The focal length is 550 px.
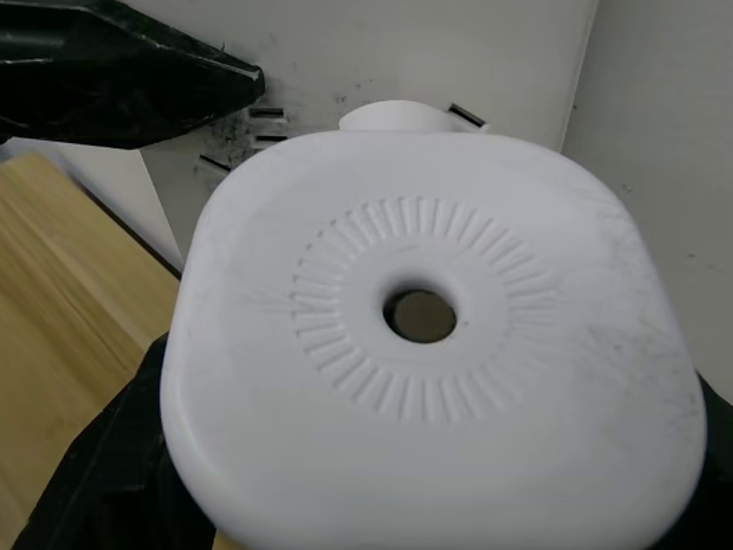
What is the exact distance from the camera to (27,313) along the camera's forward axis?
0.378m

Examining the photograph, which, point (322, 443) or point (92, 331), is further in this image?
point (92, 331)

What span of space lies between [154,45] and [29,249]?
0.406 m

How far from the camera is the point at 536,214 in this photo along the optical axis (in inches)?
2.74

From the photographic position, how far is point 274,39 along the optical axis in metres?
0.095

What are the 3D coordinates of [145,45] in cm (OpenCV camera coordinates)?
(-3.8, -3.9, 8.9)

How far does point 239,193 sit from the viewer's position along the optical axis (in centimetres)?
6.9

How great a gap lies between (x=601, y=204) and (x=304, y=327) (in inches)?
1.63

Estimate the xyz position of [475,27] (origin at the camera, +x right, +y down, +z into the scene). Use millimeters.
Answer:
(18, -40, 86)

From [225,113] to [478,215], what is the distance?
0.057 metres

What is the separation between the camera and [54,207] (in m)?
0.455

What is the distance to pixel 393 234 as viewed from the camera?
0.221 ft

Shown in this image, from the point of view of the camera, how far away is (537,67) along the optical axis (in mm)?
89

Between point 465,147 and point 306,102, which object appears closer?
point 465,147

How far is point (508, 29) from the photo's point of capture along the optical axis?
8.6 cm

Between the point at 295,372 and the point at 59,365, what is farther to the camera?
the point at 59,365
